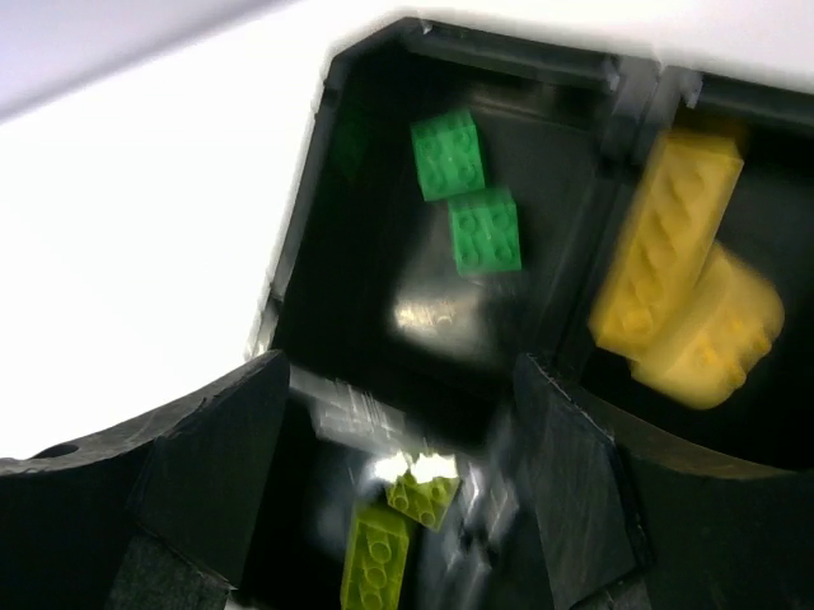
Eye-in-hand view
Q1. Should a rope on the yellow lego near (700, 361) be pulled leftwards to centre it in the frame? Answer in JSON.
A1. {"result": "yes"}

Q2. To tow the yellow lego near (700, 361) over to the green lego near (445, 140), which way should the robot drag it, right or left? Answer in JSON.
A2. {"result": "left"}

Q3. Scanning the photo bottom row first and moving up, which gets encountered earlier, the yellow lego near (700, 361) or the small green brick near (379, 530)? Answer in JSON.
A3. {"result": "the small green brick"}

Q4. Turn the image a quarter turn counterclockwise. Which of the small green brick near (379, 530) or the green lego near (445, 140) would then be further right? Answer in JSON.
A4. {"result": "the small green brick"}

